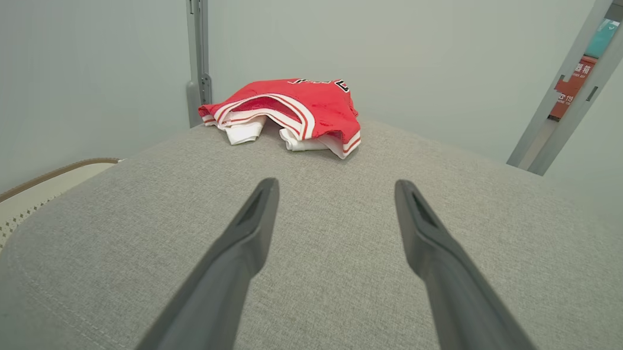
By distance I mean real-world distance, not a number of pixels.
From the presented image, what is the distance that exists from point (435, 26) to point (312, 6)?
322 millimetres

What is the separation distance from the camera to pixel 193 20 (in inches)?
31.40

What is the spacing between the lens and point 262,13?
0.825m

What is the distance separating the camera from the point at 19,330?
194mm

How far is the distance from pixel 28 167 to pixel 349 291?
26.30 inches

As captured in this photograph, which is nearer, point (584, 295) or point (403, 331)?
point (403, 331)

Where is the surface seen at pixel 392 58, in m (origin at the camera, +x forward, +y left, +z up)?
(0.741, -0.213, 0.307)

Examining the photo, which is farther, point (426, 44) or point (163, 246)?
point (426, 44)

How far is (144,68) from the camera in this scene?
0.717 metres

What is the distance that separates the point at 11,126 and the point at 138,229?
0.473 metres

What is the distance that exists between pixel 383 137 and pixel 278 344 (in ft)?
1.150

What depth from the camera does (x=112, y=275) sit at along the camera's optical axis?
0.741 ft

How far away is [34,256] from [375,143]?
0.398 meters

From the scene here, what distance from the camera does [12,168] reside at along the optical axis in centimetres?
53.4

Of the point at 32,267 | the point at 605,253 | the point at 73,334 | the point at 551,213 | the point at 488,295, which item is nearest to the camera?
the point at 488,295

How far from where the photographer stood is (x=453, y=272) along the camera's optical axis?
6.7 cm

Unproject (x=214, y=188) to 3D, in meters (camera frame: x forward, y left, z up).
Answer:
(0.308, 0.101, -0.014)

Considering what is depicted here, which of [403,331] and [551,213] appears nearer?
[403,331]

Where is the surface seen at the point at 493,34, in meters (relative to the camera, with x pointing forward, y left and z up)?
(0.629, -0.418, 0.324)

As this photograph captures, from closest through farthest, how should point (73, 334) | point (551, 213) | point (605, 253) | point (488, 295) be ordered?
point (488, 295)
point (73, 334)
point (605, 253)
point (551, 213)

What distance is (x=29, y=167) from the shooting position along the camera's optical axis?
0.561 meters

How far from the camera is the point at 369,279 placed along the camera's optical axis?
0.787 ft

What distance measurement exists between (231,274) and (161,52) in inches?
32.98
